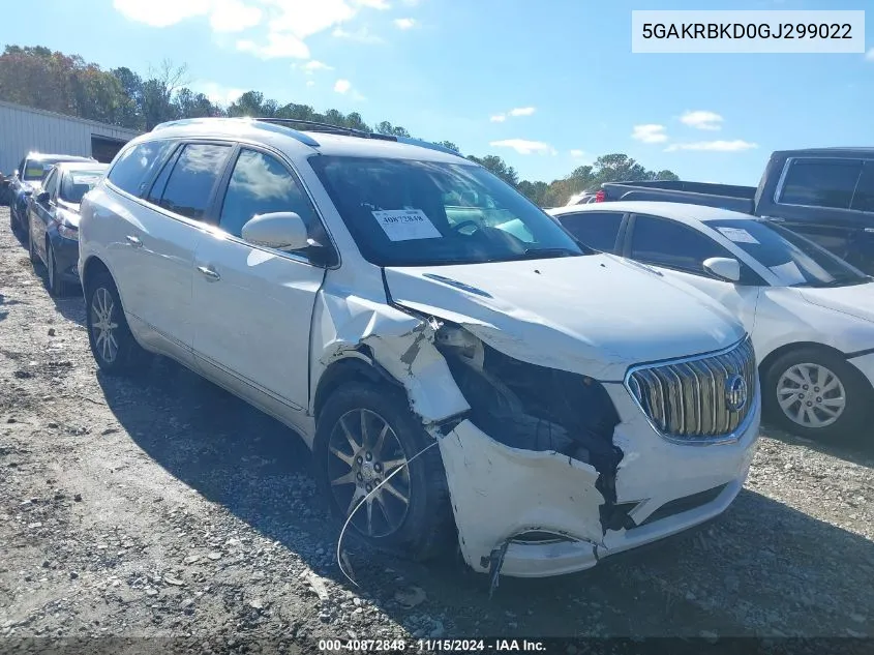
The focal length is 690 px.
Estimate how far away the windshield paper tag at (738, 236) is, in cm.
561.3
